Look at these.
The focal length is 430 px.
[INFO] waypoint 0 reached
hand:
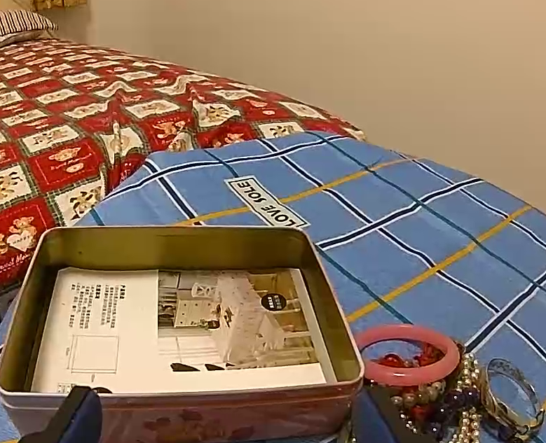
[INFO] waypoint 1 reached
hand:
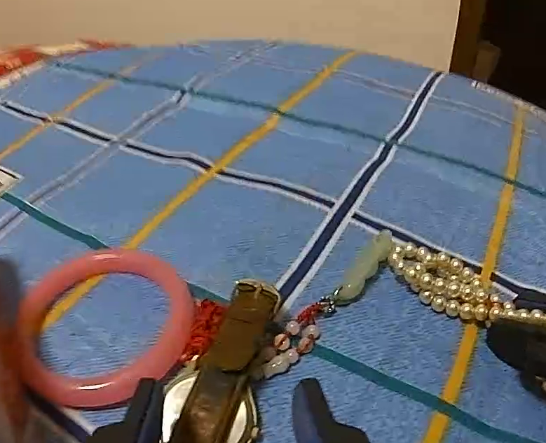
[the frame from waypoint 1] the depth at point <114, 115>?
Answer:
It's about 30.0cm away.
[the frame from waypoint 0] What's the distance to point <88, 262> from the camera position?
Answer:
Its depth is about 31.0cm.
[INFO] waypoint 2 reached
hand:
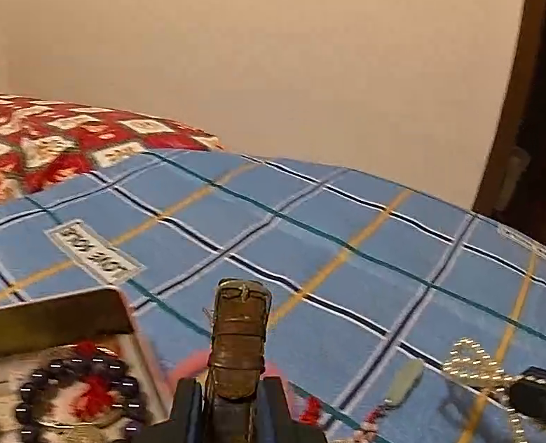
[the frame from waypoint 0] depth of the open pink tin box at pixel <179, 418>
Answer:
Around 19.7cm.
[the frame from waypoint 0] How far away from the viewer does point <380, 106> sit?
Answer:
Approximately 154.9cm.
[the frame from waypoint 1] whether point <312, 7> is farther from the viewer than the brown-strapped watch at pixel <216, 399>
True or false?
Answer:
True
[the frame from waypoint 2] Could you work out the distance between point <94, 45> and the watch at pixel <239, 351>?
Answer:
That's roughly 194.0cm.
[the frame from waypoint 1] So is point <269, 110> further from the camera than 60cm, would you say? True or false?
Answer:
False
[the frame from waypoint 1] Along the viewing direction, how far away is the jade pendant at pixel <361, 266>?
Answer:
Close to 18.7cm.
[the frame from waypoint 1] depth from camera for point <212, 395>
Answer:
12.8cm.
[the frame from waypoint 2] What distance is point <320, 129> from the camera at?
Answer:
Depth: 143.3cm.
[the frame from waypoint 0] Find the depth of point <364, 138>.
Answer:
Close to 76.6cm.
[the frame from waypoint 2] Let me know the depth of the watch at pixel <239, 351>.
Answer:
That's 12.3cm.
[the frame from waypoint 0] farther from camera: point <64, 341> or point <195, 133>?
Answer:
Point <195, 133> is further away.
